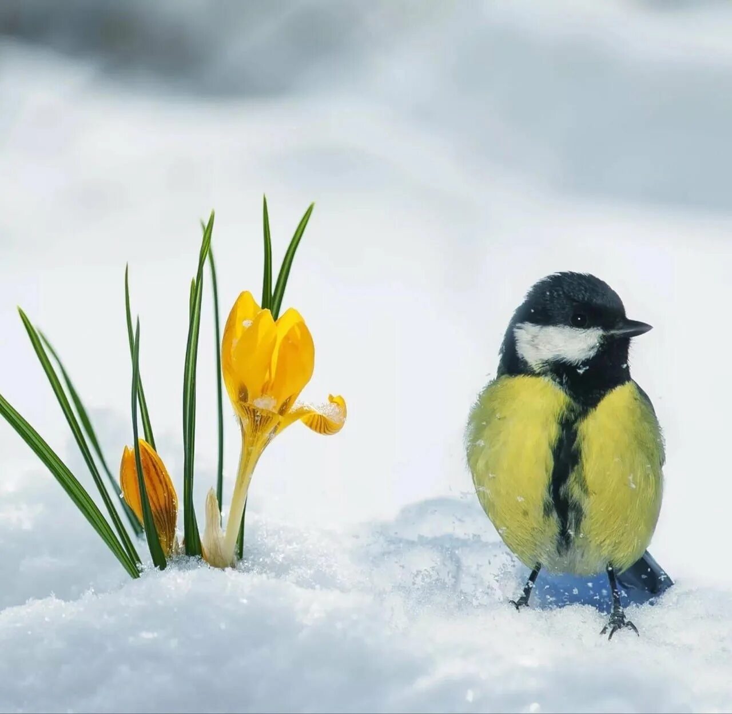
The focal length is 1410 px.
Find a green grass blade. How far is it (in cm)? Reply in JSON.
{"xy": [192, 404], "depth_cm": 45.0}
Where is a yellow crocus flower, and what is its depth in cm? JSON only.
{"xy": [263, 399], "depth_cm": 41.9}
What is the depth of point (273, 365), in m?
0.416
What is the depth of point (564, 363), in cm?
42.5
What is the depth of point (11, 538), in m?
0.499
